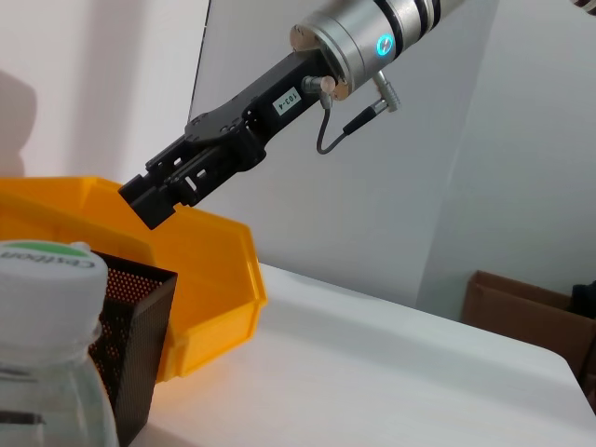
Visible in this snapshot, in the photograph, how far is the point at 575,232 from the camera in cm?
258.5

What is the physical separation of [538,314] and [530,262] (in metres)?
0.396

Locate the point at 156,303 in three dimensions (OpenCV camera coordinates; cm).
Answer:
(-8.1, 4.6, 34.0)

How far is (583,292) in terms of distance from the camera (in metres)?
2.507

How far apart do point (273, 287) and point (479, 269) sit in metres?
2.154

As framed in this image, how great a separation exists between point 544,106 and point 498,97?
7.74 inches

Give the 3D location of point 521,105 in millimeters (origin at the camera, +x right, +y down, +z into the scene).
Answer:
(1018, -534, 2534)

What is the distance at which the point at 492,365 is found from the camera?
0.650m

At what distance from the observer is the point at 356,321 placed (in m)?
0.686

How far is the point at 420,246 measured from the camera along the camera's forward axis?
82.9cm

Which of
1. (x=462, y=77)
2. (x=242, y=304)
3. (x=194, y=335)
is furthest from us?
(x=462, y=77)

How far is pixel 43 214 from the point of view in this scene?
42.0cm

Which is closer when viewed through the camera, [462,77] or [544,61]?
[462,77]

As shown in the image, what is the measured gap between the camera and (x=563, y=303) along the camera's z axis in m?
2.613

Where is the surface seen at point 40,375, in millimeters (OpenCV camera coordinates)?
(-62, 37, 141)

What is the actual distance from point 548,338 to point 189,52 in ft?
6.625

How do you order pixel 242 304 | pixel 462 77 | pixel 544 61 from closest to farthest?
pixel 242 304 < pixel 462 77 < pixel 544 61

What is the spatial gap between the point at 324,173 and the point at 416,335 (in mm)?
280

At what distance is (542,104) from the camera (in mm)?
2517

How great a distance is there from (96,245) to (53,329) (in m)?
0.282

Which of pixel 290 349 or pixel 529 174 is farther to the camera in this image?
pixel 529 174

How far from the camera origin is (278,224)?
86.9cm
